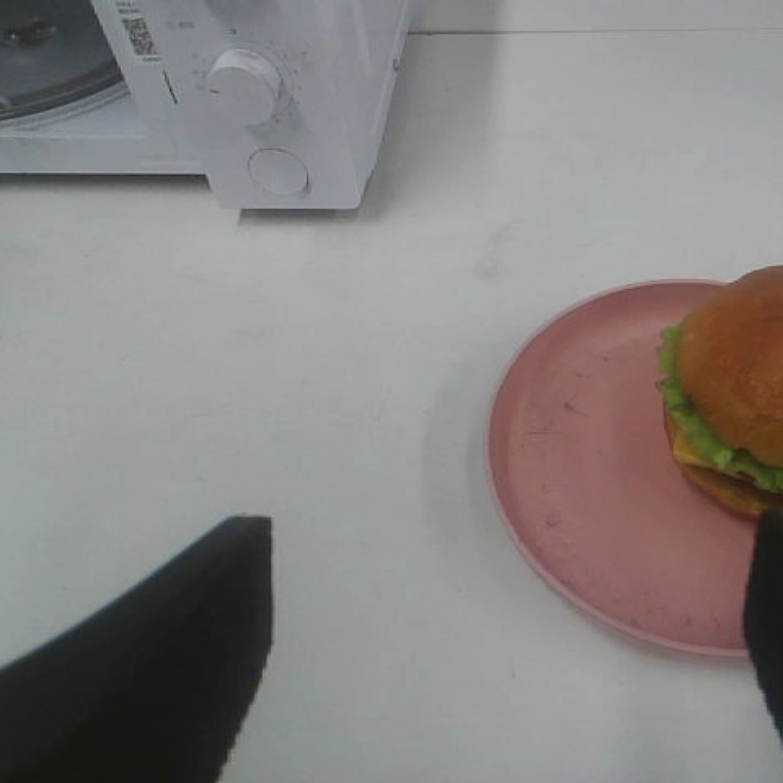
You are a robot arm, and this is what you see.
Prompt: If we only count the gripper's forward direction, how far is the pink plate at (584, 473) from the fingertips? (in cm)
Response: 25.4 centimetres.

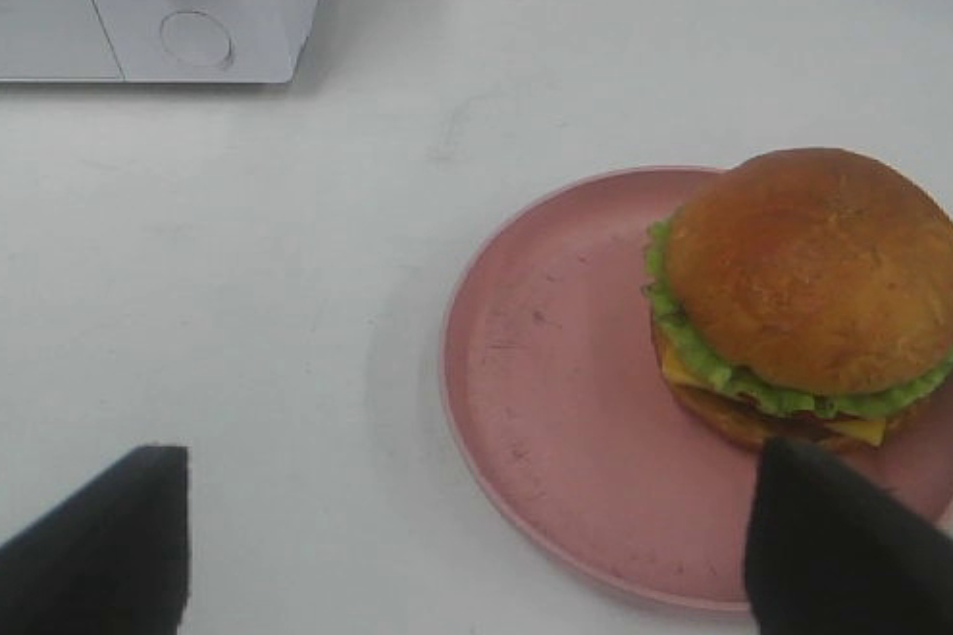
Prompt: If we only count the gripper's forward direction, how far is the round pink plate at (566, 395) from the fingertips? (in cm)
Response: 25.3 centimetres.

